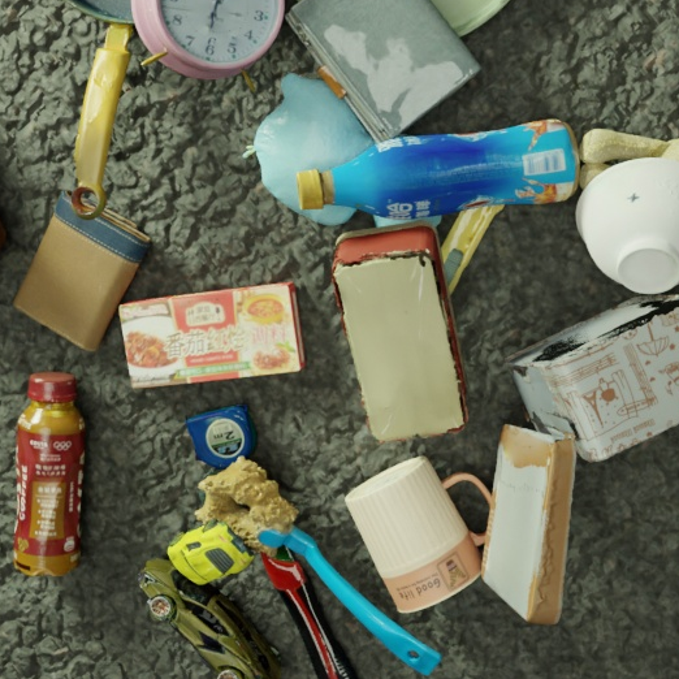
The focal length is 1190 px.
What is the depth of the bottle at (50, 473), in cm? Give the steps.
Edges: (53, 371), (45, 575)
Physical size ≈ 18.0 cm
Size in the image = √((53 − 45)² + (575 − 371)²) = 204 px
Depth = focal length × physical size / size in the image = 1190 × 18.0 / 204 = 105.0 cm
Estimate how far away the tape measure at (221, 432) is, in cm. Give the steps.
Edges: (193, 446), (254, 426)
Physical size ≈ 5.6 cm
Size in the image = √((254 − 193)² + (446 − 426)²) = 64 px
Depth = focal length × physical size / size in the image = 1190 × 5.6 / 64 = 104.1 cm
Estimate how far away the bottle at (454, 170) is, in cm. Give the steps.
Edges: (298, 193), (578, 157)
Physical size ≈ 22.2 cm
Size in the image = √((578 − 298)² + (193 − 157)²) = 282 px
Depth = focal length × physical size / size in the image = 1190 × 22.2 / 282 = 93.7 cm
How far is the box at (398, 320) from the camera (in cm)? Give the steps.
Edges: (379, 227), (419, 437)
Physical size ≈ 17.1 cm
Size in the image = √((419 − 379)² + (437 − 227)²) = 214 px
Depth = focal length × physical size / size in the image = 1190 × 17.1 / 214 = 95.1 cm
